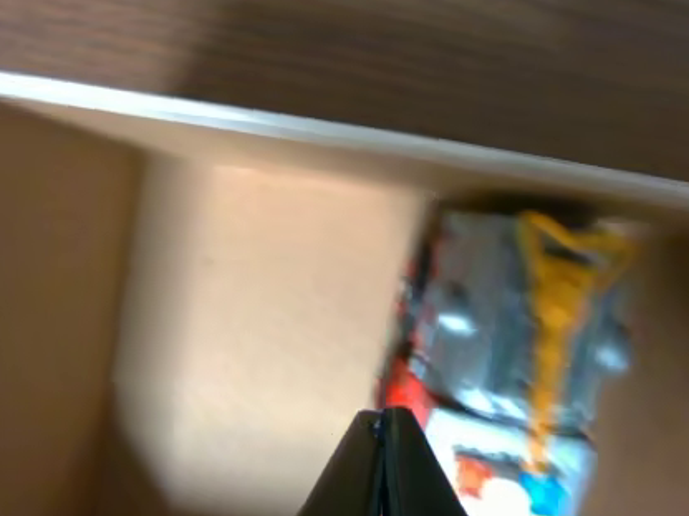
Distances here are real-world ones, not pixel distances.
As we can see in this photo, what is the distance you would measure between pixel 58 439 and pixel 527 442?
14.4 centimetres

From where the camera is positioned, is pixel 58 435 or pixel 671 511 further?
pixel 58 435

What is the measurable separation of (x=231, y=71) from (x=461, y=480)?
158 mm

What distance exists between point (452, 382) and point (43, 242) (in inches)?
4.52

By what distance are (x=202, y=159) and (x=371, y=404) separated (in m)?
0.109

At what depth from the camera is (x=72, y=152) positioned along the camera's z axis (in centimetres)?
15.5

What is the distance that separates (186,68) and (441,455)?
160mm

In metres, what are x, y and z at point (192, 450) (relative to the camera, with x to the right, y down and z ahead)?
(-0.056, 0.072, 0.205)

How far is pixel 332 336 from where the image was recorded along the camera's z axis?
20.0 cm

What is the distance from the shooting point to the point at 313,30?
0.647ft

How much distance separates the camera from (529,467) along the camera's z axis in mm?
126

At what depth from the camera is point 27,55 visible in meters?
0.205

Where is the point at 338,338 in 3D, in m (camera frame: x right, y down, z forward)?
(-0.002, 0.030, 0.200)

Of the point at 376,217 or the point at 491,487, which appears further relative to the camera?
the point at 376,217

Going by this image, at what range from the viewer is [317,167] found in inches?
7.28

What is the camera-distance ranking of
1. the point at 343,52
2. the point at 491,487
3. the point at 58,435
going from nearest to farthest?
the point at 491,487 → the point at 58,435 → the point at 343,52

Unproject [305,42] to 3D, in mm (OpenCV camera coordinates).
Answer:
(-14, -79, 198)

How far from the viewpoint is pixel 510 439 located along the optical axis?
0.415 ft

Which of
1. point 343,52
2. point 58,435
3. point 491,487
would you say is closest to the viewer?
point 491,487

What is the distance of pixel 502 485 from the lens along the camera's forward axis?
0.126 m

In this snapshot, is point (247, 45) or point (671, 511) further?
point (247, 45)

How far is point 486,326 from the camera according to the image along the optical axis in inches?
5.08
